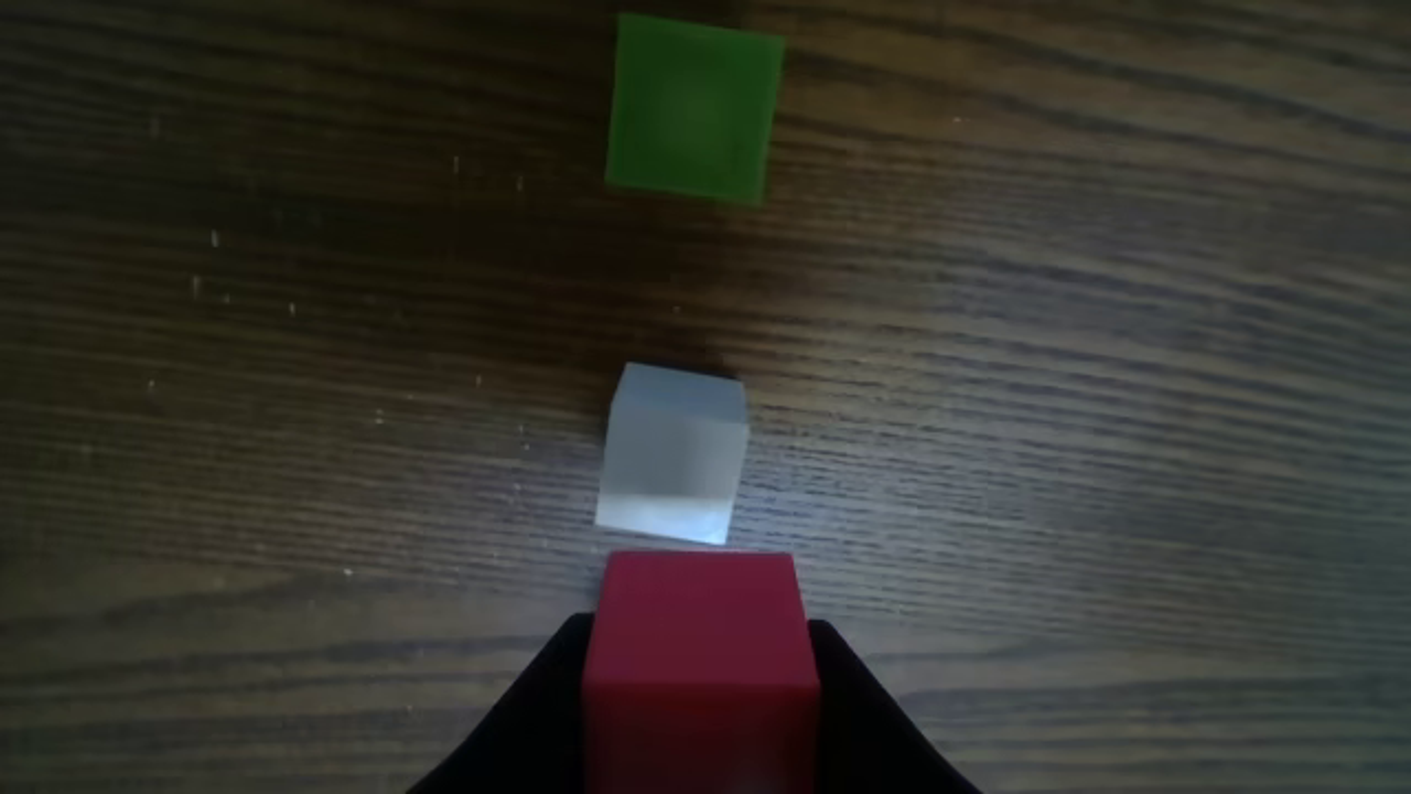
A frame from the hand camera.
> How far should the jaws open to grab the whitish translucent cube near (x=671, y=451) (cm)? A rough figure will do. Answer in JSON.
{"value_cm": 3}
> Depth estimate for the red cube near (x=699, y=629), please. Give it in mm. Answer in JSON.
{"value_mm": 83}
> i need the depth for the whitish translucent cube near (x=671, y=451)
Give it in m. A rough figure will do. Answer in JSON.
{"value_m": 0.14}
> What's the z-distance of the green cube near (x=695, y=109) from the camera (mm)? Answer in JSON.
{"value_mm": 114}
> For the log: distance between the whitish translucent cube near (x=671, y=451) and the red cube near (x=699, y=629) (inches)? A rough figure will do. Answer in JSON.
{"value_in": 2}
